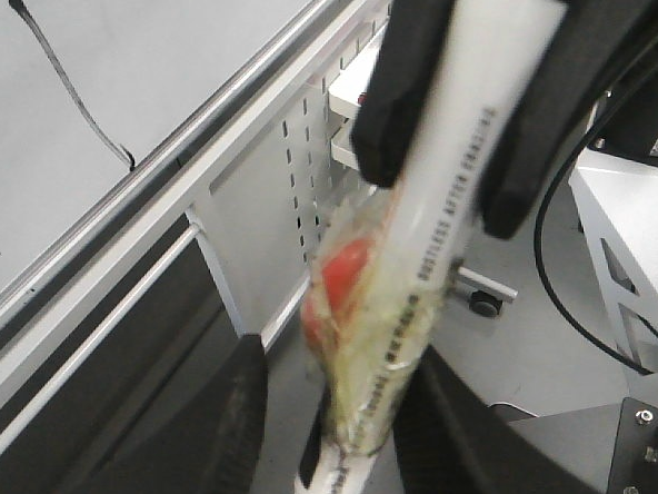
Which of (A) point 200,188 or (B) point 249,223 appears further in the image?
(B) point 249,223

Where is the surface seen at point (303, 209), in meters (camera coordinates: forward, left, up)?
(0.723, 0.033, 0.049)

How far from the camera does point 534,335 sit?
48.66 inches

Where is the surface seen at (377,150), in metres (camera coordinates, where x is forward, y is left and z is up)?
(0.082, -0.007, 0.015)

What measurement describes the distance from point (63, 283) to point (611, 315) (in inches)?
19.35

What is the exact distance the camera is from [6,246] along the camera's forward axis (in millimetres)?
327

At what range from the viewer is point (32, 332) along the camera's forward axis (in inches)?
14.95

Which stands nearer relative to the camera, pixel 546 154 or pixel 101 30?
pixel 546 154

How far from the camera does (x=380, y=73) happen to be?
0.081 m

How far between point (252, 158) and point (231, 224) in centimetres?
7.0

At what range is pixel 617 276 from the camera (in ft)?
1.685

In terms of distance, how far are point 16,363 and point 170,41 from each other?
238mm

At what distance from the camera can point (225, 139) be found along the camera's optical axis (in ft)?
1.564

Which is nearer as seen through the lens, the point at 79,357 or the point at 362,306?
the point at 362,306

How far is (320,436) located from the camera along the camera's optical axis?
112 millimetres

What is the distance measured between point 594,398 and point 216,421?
1246mm

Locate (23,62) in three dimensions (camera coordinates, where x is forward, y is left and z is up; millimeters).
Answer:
(288, 161, 97)

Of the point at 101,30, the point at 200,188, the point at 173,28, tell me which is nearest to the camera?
the point at 101,30

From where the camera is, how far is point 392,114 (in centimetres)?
7.8

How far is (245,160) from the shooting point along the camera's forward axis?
52.8 cm

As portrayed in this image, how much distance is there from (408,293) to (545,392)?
1.199 metres

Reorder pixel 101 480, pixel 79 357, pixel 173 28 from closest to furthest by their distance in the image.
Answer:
pixel 101 480 → pixel 173 28 → pixel 79 357

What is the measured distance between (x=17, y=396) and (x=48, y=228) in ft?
0.428
